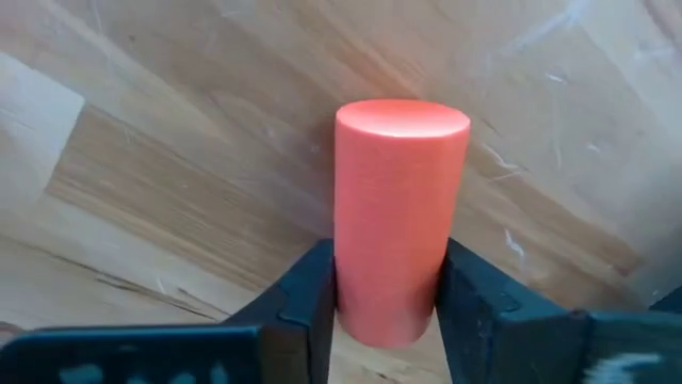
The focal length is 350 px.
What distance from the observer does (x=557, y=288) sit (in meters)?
0.13

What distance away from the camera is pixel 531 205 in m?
0.11

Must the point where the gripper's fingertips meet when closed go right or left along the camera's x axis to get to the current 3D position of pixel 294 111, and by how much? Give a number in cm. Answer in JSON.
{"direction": "left", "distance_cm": 2.4}

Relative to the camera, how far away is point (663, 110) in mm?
99

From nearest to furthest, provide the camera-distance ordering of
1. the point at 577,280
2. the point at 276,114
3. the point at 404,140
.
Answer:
the point at 404,140, the point at 276,114, the point at 577,280

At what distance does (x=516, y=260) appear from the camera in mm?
121

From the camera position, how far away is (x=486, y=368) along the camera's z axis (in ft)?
0.21

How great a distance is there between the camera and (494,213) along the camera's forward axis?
0.365 ft

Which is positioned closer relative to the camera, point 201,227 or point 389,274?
point 389,274

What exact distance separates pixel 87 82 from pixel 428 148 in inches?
3.27

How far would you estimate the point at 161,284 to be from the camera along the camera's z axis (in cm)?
11.4

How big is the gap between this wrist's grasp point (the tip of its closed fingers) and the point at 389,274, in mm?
26

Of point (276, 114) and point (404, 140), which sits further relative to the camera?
point (276, 114)

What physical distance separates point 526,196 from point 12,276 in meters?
0.16

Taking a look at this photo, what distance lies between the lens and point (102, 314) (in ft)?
0.39

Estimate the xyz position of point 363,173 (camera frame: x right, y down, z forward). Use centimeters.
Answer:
(0.4, -0.4, 7.6)

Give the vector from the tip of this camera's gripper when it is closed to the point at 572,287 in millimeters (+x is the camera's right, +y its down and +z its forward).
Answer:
(75, 17, 20)

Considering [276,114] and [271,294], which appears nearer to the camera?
[271,294]

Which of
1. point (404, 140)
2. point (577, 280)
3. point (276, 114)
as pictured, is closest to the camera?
point (404, 140)

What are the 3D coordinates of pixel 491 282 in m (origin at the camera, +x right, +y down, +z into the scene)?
(0.031, 0.019, 0.074)

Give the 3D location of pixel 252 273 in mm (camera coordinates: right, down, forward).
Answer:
(-32, 27, 115)

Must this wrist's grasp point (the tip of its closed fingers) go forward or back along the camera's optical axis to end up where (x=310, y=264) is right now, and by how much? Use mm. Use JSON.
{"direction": "back", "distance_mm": 23}

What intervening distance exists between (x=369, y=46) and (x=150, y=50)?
0.05 metres

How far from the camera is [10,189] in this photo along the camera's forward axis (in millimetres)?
95

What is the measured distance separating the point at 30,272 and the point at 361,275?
10.6 cm

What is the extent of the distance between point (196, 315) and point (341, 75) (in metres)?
0.10

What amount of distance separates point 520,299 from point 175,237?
95 mm
